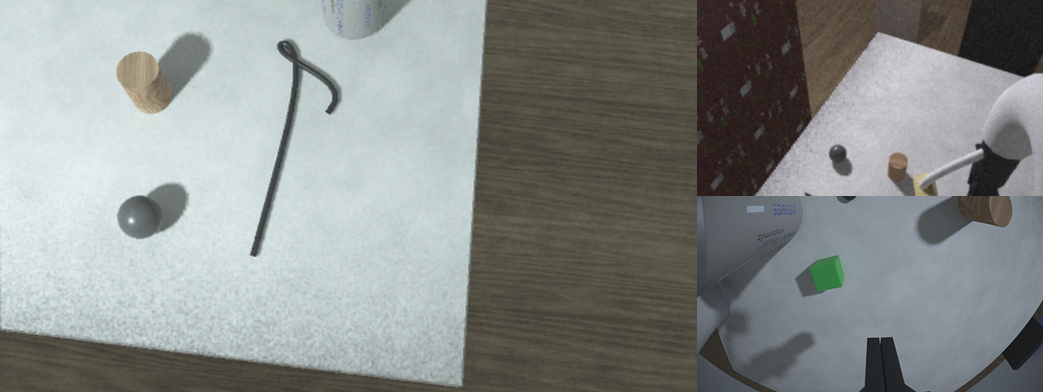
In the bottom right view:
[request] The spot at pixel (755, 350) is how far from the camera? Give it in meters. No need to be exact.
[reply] 0.23 m
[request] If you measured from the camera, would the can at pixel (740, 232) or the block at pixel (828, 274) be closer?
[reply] The can
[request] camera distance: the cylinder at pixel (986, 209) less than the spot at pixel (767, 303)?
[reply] Yes
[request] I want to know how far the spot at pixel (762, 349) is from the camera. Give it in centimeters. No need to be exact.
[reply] 23 cm
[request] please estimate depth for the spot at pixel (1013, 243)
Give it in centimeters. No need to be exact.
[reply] 15 cm
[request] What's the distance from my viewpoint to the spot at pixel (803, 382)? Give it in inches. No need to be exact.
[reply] 11 in
